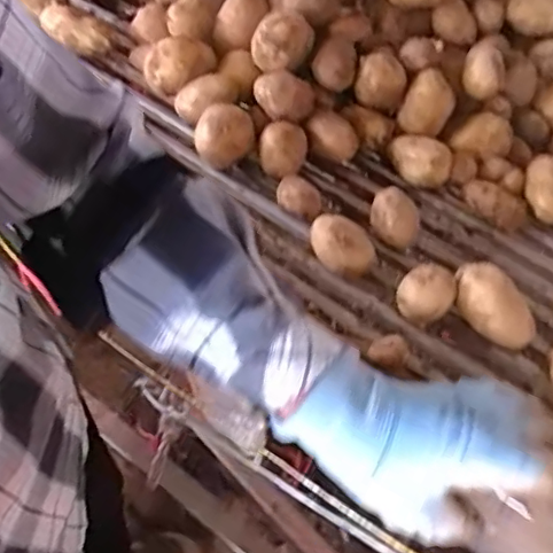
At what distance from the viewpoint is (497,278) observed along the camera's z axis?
22.65 inches

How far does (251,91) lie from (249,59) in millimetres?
52

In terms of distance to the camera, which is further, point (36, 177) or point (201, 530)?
point (201, 530)

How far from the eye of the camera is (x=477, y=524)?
36.5 centimetres

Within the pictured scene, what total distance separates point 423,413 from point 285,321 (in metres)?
0.089

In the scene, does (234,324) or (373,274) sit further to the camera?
(373,274)

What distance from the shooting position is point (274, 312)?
363 millimetres

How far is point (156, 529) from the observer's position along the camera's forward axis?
3.872 feet

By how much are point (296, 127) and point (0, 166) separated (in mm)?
410

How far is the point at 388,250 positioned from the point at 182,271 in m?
0.322

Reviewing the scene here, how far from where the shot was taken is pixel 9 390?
359 mm

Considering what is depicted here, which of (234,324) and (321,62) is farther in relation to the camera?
(321,62)

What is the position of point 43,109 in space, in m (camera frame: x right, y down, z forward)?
(-0.119, -0.085, 0.329)

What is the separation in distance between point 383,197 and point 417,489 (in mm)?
353

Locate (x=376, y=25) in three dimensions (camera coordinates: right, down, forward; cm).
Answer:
(12.1, -30.3, 75.5)

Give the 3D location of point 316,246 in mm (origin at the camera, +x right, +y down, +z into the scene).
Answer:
(38, -29, 606)

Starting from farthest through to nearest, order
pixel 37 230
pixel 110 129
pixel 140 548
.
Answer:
1. pixel 140 548
2. pixel 37 230
3. pixel 110 129

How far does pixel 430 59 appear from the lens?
2.329ft

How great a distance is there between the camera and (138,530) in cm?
116.2

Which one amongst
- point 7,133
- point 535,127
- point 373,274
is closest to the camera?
point 7,133

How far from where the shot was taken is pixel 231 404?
0.696 meters

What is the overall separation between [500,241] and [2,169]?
51.4 centimetres

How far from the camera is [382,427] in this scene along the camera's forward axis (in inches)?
13.61
